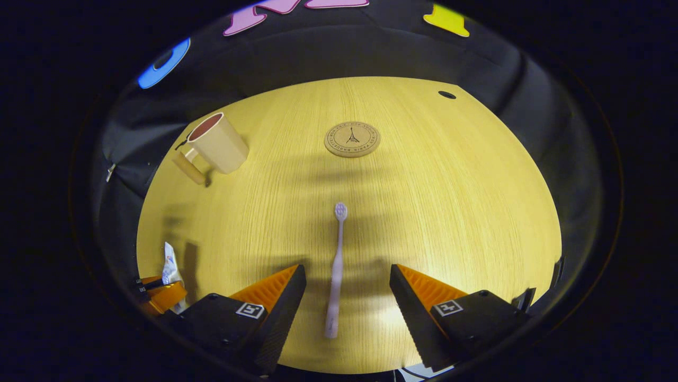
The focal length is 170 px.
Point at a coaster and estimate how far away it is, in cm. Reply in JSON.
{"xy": [351, 138], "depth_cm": 26.8}
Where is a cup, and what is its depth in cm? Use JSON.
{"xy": [215, 141], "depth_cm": 20.0}
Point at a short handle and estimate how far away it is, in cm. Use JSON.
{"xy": [196, 178], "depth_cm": 23.0}
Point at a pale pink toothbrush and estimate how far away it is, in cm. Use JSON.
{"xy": [340, 208], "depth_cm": 21.0}
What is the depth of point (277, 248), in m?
0.195
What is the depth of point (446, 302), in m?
0.066
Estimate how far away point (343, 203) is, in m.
0.215
